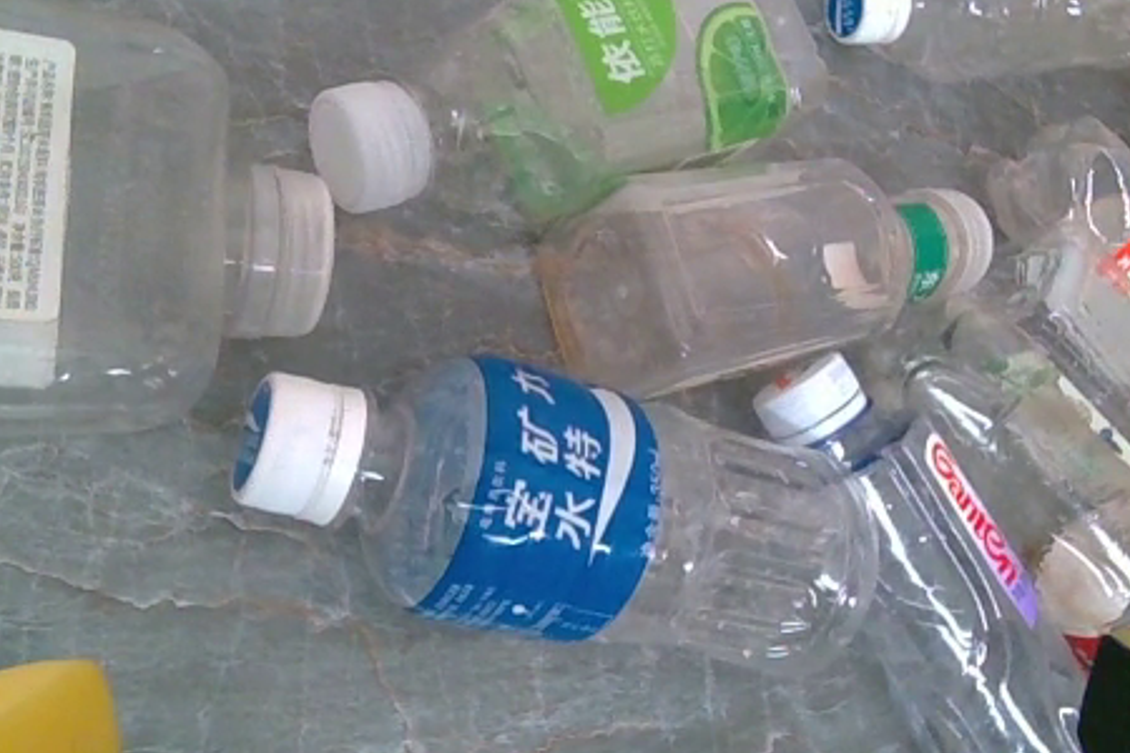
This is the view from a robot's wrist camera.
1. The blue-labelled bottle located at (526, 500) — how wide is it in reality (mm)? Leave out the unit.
58
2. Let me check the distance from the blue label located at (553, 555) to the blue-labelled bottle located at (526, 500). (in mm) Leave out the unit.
14
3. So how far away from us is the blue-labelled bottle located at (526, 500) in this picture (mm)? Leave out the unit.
210
